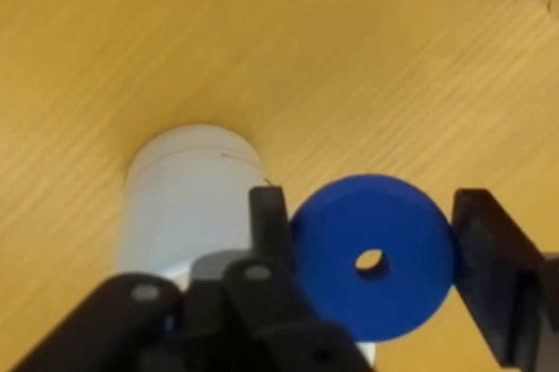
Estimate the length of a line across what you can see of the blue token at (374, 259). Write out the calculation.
True span ≈ 3.7 cm
Endpoints: (358, 175), (391, 340)
Apparent span = √((391 - 358)² + (340 - 175)²) = 168 px
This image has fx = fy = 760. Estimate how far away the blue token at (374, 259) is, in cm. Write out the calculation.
Depth = focal length · true span / apparent span = 760 · 3.7 / 168 = 16.7 cm
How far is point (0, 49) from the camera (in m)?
0.283
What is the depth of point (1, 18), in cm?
27.8
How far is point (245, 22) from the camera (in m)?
0.294
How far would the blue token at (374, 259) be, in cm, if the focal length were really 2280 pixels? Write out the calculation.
Depth = focal length · true span / apparent span = 2280 · 3.7 / 168 = 50.2 cm
